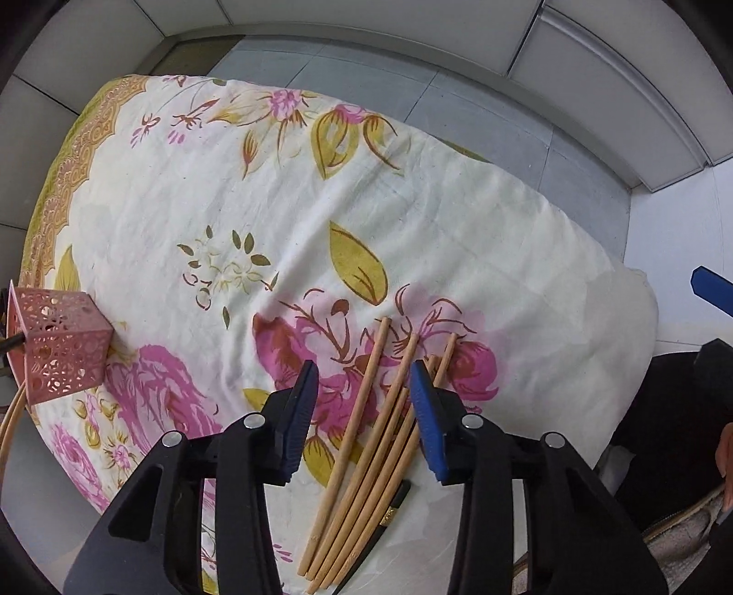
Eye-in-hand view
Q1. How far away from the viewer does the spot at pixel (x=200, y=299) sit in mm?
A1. Approx. 167 millimetres

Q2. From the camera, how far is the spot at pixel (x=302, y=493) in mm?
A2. Approx. 158 millimetres

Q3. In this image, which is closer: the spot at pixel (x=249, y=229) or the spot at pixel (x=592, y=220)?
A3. The spot at pixel (x=249, y=229)

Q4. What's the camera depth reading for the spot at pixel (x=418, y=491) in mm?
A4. Approx. 153 millimetres

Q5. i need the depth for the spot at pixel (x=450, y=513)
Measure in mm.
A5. Approx. 150 millimetres

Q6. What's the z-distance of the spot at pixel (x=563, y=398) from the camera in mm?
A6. Approx. 145 millimetres

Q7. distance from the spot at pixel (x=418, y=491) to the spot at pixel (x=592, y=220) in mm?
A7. Approx. 621 millimetres

